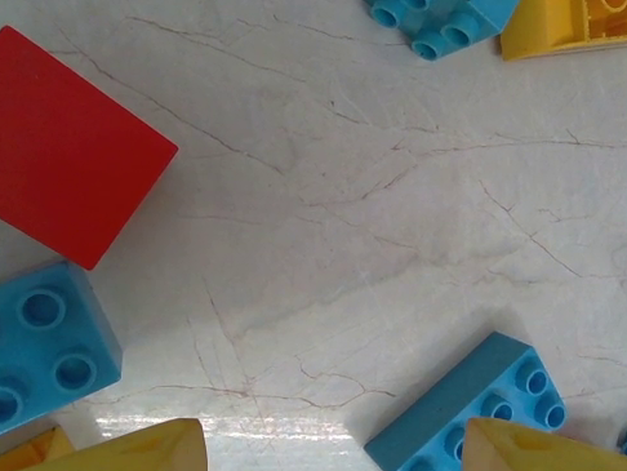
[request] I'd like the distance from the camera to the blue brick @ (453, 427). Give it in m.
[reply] ~0.156 m
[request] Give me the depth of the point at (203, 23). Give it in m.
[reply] ~0.139 m
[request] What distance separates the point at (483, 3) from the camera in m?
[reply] ~0.131 m
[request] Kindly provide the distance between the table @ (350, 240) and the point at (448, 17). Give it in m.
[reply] ~0.069 m
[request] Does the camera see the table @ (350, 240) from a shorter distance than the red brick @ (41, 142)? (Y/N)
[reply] N
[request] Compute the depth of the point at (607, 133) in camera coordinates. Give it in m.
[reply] ~0.190 m
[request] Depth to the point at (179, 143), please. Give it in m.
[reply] ~0.140 m
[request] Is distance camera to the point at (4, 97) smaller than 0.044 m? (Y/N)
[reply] N
